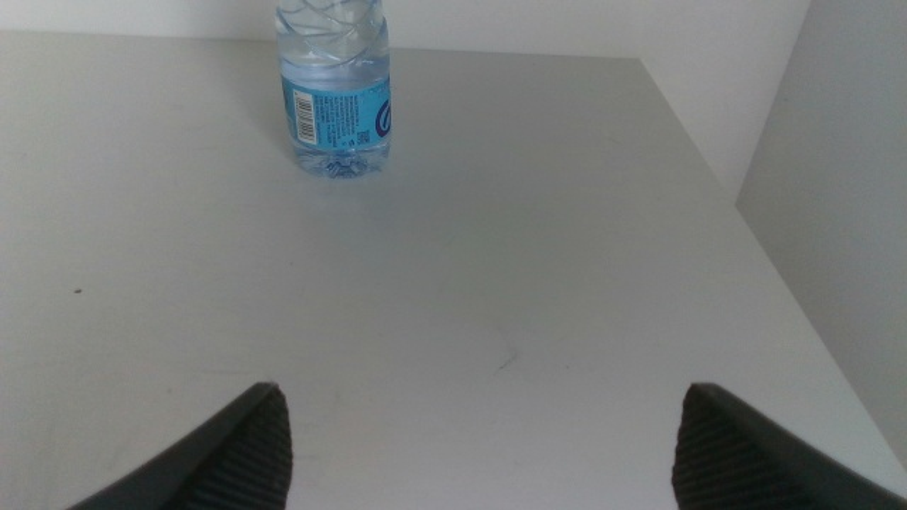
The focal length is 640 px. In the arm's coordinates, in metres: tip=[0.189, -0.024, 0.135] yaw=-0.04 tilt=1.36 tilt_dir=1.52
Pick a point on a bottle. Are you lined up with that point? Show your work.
Bottle: pixel (332, 30)
Where the gripper would land if it went straight down: below the picture
Error right in the picture: about -0.076 m
Error up in the picture: about 0.294 m
Picture right, in the arm's axes = (cos(yaw), sin(yaw)) = (cos(-0.04), sin(-0.04)) = (0.999, -0.040)
Picture up, in the arm's axes = (-sin(yaw), cos(yaw)) = (0.040, 0.999)
Move = error right * picture right + error up * picture up = -0.076 * (0.999, -0.040) + 0.294 * (0.040, 0.999) = (-0.064, 0.297) m
Target = tip + move = (0.189, -0.024) + (-0.064, 0.297) = (0.125, 0.273) m
Distance to move = sqrt((-0.064)^2 + 0.297^2) = 0.304 m
Lined up (within 0.02 m)? 0.304 >= 0.02, so no
